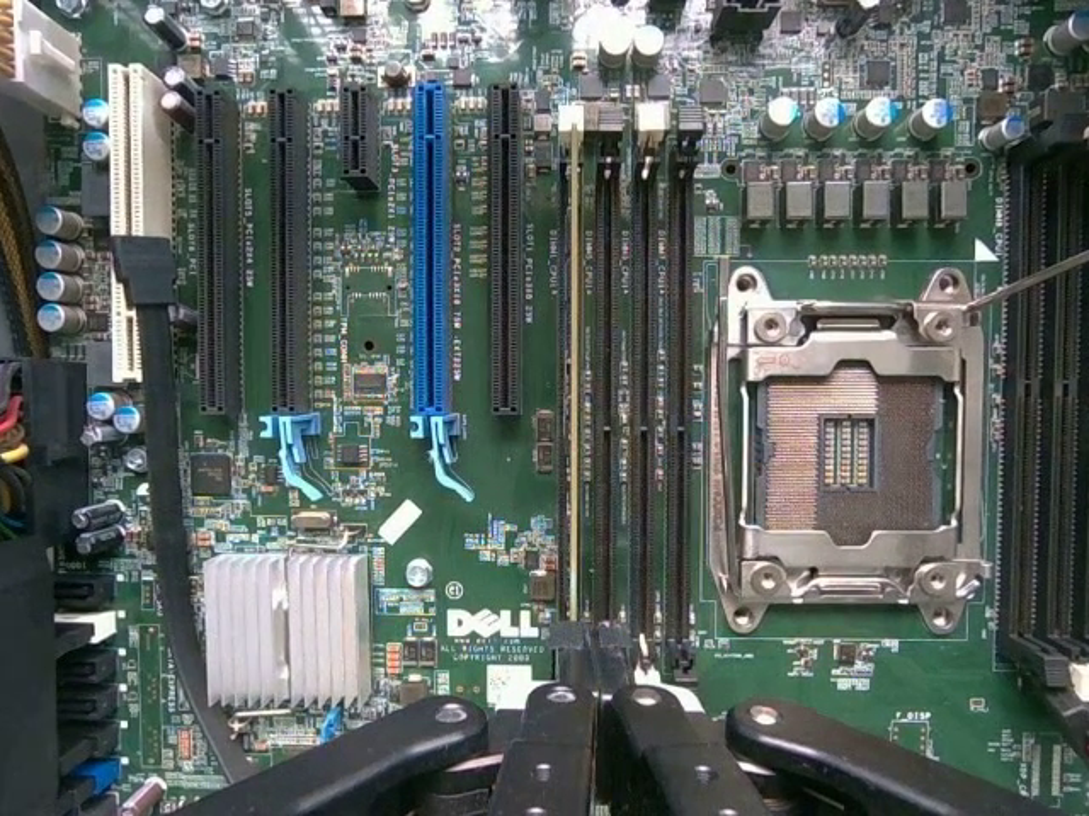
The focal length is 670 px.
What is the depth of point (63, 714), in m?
0.190
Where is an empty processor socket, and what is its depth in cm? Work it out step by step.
Position in the image: (849, 449)
Endpoints: (846, 603), (849, 302)
Apparent size = sqrt((849 - 846)^2 + (603 - 302)^2) = 301 px
True size: about 8.3 cm
Distance = focal length * true size / apparent size = 670 * 8.3 / 301 = 18.5 cm
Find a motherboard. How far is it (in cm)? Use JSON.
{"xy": [373, 255], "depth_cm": 19.1}
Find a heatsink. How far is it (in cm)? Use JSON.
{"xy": [285, 628], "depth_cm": 18.7}
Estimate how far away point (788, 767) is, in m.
0.090
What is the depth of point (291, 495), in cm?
19.4
